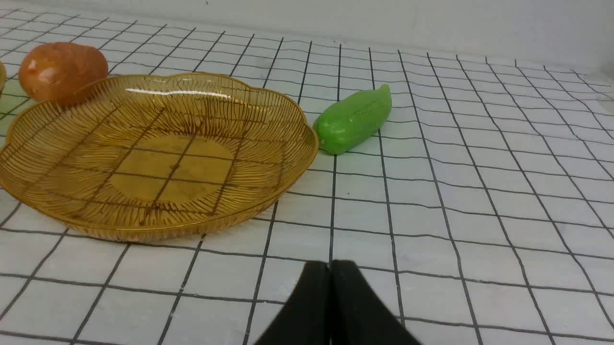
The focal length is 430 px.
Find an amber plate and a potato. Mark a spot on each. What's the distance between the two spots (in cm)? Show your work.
Amber plate: at (154, 158), depth ≈ 40.1 cm
Potato: at (63, 65), depth ≈ 43.0 cm
Gap in the image plane ≈ 13.8 cm
Depth gap = 43.0 − 40.1 = 2.9 cm
Distance = √(gap in the image plane² + depth gap²) = √(13.8² + 2.9²) = 14.1 cm
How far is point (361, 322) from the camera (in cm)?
8.3
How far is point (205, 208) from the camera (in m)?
0.350
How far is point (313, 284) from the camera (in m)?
0.099
